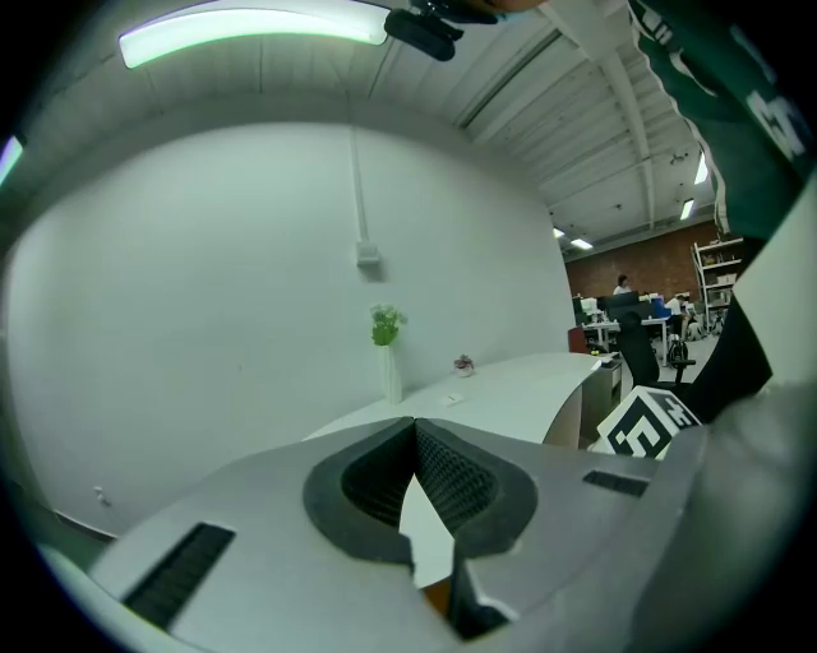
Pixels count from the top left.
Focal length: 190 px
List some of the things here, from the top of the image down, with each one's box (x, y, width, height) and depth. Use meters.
green plant: [371, 305, 36, 42], 0.626 m
white vase: [375, 346, 27, 58], 0.640 m
white desk: [308, 353, 293, 234], 0.499 m
small pink potted flower: [454, 355, 21, 23], 0.800 m

